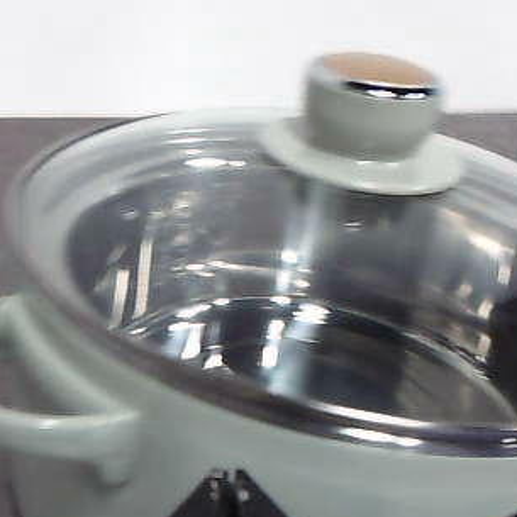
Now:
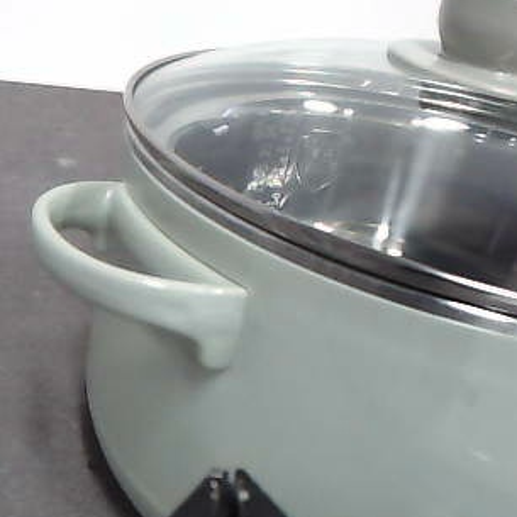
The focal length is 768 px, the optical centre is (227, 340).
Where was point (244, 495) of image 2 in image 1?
on the gripper
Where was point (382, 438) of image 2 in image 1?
out of view
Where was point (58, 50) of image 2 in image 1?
out of view
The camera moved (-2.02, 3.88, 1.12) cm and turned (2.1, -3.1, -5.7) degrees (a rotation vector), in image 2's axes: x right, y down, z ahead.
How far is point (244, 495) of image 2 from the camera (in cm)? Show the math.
In image 1: it moves with the camera, so can't triangulate
Depth by eye ≈ 11.8 cm
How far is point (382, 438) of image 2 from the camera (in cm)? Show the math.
In image 1: out of view, so can't triangulate
Depth by eye ≈ 19.3 cm
